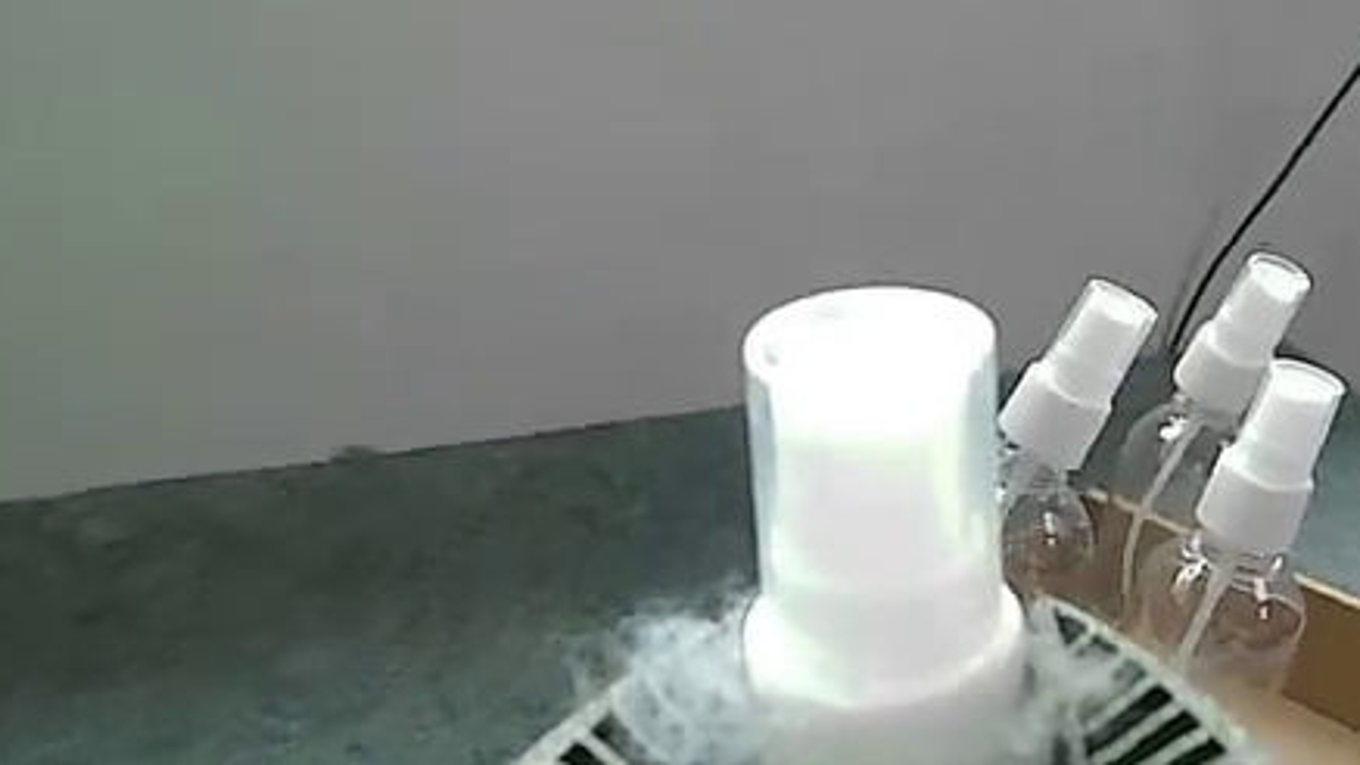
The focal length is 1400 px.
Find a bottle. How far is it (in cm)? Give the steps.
Pixel: (1174, 446)
Opposite edges: (1120, 552), (1273, 256)
Size in the image = √((1273 − 1120)² + (552 − 256)²) = 333 px
True size ≈ 9.8 cm
Distance from the camera = focal length × true size / size in the image = 1400 × 9.8 / 333 = 41.2 cm
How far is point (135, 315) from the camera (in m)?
0.44
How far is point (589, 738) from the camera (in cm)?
11.3
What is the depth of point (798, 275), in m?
0.58
